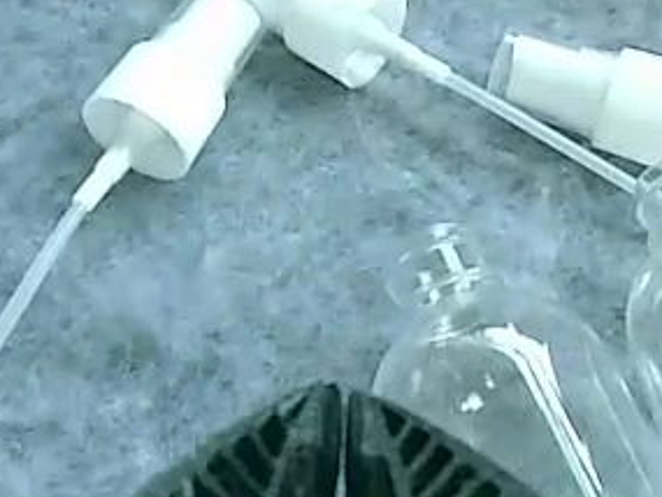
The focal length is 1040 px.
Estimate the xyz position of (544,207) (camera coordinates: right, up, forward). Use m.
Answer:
(0.044, 0.008, 0.213)

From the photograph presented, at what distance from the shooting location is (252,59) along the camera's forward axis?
0.752 feet

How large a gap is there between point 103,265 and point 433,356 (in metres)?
0.064

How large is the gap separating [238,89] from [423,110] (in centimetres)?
4.0

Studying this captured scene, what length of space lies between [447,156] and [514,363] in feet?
0.159

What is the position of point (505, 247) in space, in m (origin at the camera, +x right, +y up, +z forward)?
(0.035, 0.000, 0.208)

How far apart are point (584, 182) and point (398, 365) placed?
0.194ft

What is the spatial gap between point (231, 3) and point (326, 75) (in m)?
0.026

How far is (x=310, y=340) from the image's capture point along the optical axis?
0.196m

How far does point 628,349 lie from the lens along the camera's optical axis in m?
0.198

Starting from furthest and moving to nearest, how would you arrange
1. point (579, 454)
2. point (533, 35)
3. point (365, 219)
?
point (533, 35) > point (365, 219) > point (579, 454)

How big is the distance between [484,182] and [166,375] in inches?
2.96

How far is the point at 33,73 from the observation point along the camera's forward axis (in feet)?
0.736

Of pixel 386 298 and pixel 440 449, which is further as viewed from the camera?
pixel 386 298

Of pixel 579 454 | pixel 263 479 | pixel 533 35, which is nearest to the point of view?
pixel 263 479

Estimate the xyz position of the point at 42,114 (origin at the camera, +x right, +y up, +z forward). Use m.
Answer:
(-0.058, 0.027, 0.219)

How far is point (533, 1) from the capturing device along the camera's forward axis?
0.243 meters

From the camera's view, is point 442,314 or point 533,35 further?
point 533,35

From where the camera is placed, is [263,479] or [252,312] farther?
[252,312]

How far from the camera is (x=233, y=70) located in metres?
0.215

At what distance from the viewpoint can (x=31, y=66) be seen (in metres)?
0.225

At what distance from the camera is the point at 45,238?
0.671ft

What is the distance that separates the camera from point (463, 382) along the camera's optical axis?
192 mm
